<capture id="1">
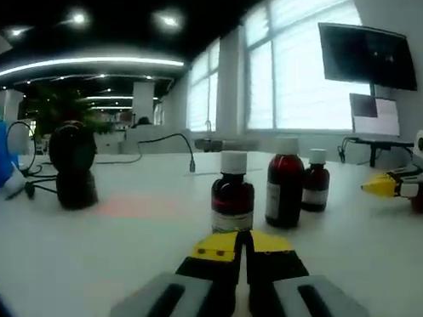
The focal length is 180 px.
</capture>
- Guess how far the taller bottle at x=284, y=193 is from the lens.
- 19.9 centimeters.
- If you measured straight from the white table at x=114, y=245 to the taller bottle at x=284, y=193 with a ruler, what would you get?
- 21.4 centimeters.
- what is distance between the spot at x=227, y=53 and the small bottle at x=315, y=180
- 272.9 centimeters.
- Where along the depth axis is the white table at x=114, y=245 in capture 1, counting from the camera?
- 17.2 centimeters.
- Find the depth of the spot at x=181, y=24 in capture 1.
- 241.1 centimeters.
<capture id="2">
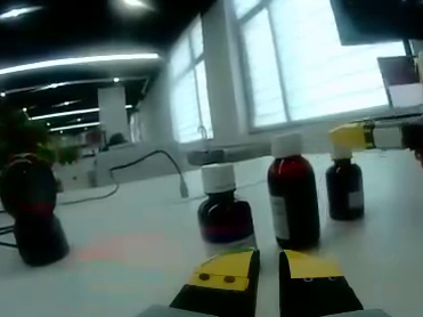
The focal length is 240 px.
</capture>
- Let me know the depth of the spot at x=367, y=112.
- 121.0 centimeters.
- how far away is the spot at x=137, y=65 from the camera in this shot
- 411.0 centimeters.
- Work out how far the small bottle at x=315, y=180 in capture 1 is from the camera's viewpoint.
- 23.3 centimeters.
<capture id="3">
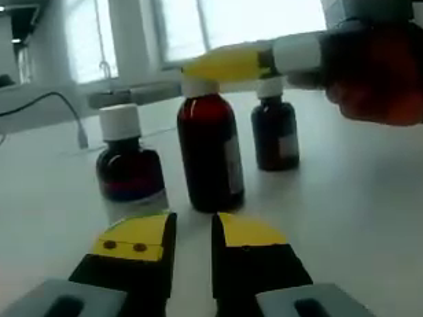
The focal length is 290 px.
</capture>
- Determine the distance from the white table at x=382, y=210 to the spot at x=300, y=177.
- 10.5 centimeters.
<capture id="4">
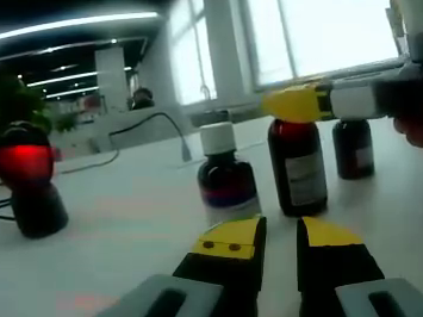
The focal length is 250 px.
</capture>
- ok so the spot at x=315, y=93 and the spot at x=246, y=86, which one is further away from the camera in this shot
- The spot at x=246, y=86.
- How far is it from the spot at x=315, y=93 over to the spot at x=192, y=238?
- 17.3 centimeters.
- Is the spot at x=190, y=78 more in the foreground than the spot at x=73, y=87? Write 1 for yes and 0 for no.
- 1
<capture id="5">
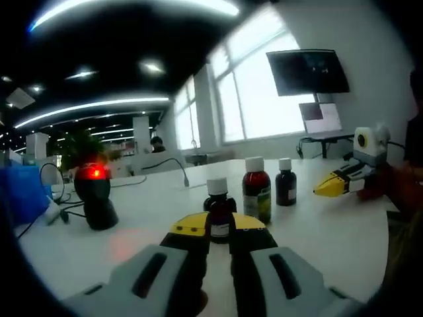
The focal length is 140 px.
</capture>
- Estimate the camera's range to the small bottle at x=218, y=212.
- 17.3 centimeters.
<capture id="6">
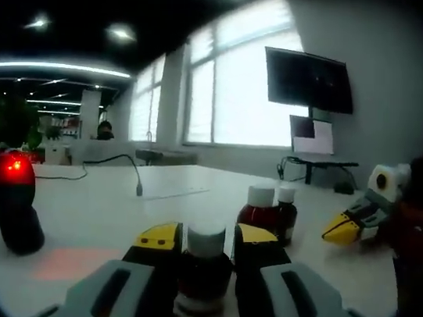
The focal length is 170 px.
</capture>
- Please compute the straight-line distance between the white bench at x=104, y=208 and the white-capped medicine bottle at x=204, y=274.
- 32.3 centimeters.
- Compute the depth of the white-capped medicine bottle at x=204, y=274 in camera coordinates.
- 9.8 centimeters.
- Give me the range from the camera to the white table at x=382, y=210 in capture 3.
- 18.8 centimeters.
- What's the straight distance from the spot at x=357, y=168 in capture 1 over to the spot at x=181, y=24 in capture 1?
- 318.3 centimeters.
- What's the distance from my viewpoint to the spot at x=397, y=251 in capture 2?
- 15.8 centimeters.
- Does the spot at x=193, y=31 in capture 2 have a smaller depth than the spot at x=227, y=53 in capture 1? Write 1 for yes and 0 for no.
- 0
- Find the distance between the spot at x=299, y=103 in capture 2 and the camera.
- 171.3 centimeters.
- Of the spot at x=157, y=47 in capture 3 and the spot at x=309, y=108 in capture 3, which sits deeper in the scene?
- The spot at x=157, y=47 in capture 3.
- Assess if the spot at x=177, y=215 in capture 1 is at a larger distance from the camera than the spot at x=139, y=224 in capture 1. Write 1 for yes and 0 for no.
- 1
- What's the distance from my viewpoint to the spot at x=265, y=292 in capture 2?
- 17.0 centimeters.
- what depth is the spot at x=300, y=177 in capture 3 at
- 28.3 centimeters.
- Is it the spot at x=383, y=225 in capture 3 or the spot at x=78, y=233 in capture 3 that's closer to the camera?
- The spot at x=383, y=225 in capture 3.
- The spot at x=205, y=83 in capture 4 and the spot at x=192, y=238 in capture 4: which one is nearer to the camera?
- The spot at x=192, y=238 in capture 4.
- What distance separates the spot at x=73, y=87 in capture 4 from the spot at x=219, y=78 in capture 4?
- 364.4 centimeters.
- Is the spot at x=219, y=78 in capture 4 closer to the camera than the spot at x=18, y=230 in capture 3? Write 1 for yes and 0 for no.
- 0
